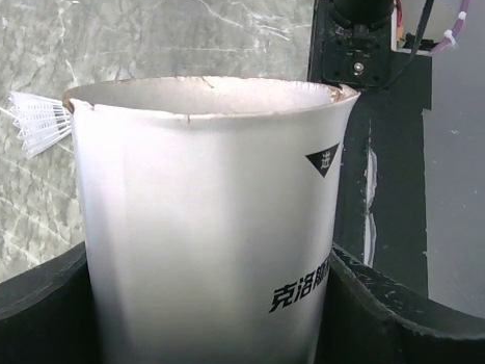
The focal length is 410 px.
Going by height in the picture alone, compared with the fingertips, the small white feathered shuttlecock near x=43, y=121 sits higher.
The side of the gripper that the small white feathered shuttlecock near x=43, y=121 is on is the left.
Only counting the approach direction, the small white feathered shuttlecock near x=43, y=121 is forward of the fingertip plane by 23.7 centimetres.
